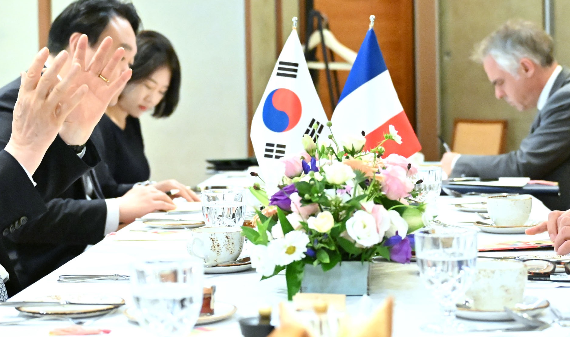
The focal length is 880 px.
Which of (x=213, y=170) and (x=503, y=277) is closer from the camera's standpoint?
(x=503, y=277)

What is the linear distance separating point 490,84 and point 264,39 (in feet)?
5.74

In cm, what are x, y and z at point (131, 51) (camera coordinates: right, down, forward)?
(-59, -45, 339)

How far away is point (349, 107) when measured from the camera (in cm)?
255

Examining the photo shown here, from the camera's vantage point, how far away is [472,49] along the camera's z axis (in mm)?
6744

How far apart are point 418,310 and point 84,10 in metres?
2.29

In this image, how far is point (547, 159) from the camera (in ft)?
12.9

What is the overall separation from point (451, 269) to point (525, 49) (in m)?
3.21

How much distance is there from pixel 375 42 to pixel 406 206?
3.64ft

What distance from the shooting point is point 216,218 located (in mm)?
2133

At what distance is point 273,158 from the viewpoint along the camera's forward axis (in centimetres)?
234

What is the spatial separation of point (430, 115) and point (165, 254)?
17.0 ft

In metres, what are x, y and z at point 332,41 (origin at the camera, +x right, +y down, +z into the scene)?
(0.34, -0.91, 6.29)

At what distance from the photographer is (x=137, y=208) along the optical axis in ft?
9.48

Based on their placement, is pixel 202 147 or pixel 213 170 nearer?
pixel 213 170

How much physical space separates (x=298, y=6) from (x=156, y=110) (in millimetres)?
2461

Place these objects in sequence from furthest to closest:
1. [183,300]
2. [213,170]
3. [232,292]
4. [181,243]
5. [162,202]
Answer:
[213,170]
[162,202]
[181,243]
[232,292]
[183,300]

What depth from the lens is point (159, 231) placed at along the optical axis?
2504 millimetres

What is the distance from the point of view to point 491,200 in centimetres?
230

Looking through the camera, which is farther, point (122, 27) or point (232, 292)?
point (122, 27)

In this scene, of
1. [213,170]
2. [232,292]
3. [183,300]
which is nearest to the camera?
[183,300]

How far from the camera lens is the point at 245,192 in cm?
208

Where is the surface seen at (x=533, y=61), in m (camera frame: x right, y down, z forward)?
(1.22, -0.52, 4.27)
